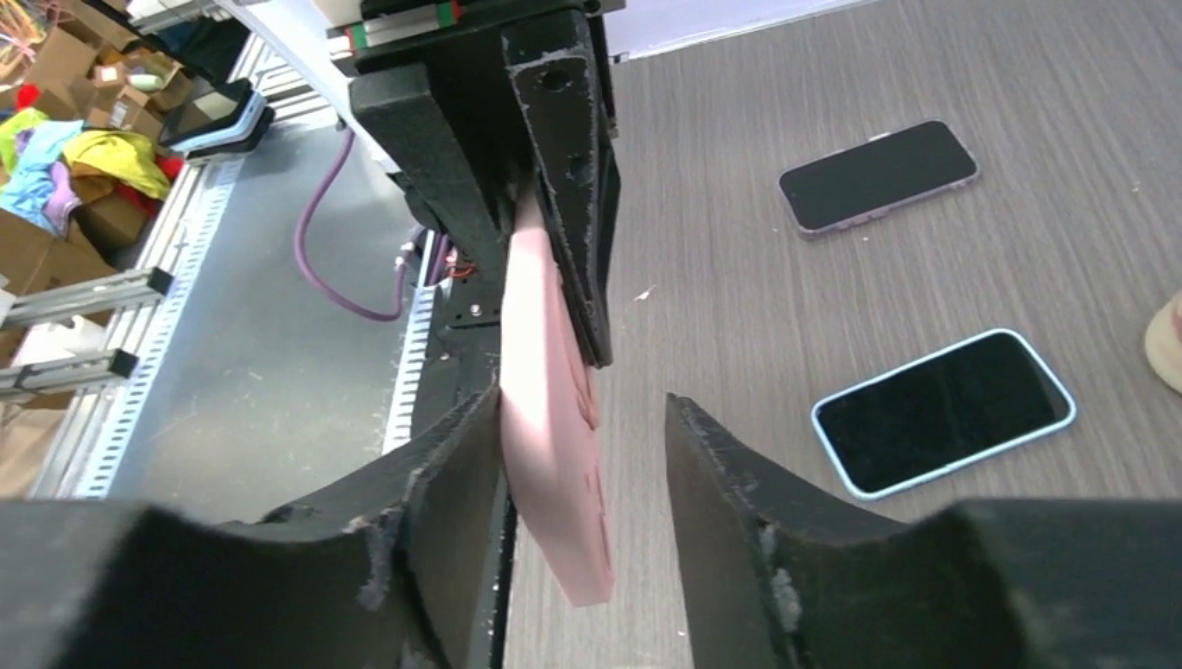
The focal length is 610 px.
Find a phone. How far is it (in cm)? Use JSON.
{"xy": [979, 397], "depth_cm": 40.2}
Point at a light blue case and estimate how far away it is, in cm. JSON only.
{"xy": [949, 467], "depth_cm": 38.8}
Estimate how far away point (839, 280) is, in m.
0.484
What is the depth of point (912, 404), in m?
0.413
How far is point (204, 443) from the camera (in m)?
0.617
